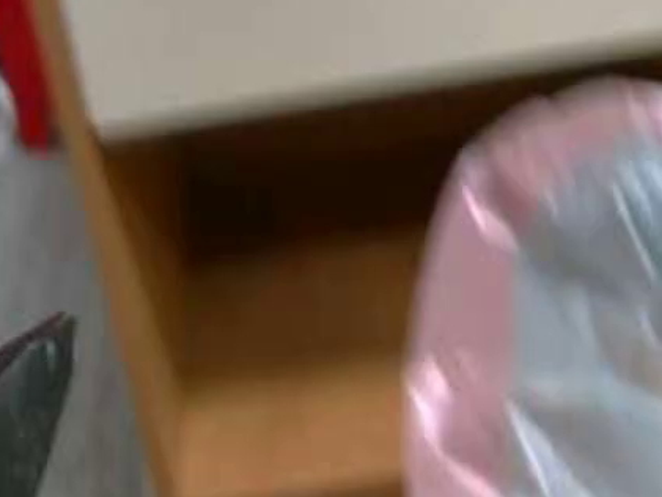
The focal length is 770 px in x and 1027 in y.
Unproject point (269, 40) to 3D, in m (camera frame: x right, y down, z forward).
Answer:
(-0.027, -0.068, 0.340)

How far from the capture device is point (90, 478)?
58.7cm

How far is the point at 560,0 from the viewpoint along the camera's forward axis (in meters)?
0.346

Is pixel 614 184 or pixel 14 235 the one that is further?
pixel 14 235

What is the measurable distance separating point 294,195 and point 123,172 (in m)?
0.281

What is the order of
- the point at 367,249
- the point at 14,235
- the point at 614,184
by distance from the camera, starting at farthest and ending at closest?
the point at 14,235 → the point at 367,249 → the point at 614,184

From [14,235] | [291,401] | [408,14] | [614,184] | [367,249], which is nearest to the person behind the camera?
[614,184]

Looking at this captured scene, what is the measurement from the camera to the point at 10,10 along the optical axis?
0.821 m

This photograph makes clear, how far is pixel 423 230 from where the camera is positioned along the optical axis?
0.639 metres

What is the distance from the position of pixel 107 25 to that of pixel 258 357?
26.9cm

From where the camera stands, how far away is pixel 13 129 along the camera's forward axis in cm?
91.4

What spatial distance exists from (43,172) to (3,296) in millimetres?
165

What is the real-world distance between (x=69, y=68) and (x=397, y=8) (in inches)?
5.63

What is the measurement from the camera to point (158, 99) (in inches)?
13.71

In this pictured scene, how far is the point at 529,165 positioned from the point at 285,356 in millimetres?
349

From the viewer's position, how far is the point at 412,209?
25.80 inches

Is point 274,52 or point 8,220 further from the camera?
point 8,220

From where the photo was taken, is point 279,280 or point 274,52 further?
point 279,280

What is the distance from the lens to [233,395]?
1.759 feet

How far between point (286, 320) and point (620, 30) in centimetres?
30.1

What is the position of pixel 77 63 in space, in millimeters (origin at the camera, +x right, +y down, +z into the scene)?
(-110, -60, 335)

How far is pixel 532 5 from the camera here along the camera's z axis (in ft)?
1.135

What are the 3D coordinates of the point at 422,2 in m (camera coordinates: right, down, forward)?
(0.039, -0.079, 0.340)
